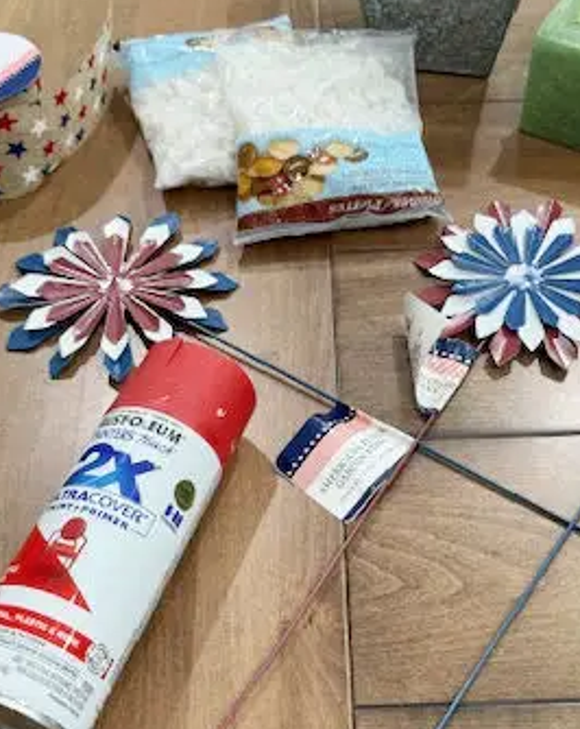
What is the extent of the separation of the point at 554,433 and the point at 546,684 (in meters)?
0.17

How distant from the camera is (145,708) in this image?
51 cm

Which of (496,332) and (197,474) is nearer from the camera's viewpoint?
(197,474)

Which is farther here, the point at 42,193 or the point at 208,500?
the point at 42,193

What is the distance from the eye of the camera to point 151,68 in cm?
86

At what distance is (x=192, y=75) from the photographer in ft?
2.78

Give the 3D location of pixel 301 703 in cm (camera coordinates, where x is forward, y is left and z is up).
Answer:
(51, -1, -17)

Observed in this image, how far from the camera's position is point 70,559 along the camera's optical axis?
499mm

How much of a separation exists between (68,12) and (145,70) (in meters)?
0.16

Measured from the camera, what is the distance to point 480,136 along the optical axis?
83cm

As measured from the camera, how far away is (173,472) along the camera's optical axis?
0.54 meters

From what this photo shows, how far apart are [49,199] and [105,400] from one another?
0.71 ft

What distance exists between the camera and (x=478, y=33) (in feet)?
2.77

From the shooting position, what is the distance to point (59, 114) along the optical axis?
78cm

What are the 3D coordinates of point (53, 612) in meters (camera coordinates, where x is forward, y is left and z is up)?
(0.48, 0.11, -0.12)

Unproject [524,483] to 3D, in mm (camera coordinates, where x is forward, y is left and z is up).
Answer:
(593, -141, -72)

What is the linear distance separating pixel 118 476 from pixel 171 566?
0.05 m

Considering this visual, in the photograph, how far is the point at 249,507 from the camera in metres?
0.59

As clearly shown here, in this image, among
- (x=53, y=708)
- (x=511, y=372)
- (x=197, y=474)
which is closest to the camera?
(x=53, y=708)

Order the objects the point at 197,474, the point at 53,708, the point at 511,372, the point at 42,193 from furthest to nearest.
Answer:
the point at 42,193 > the point at 511,372 > the point at 197,474 > the point at 53,708

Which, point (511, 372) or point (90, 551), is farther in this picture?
point (511, 372)

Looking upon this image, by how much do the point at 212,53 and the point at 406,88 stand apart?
0.17m

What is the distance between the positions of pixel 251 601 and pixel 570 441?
221 millimetres
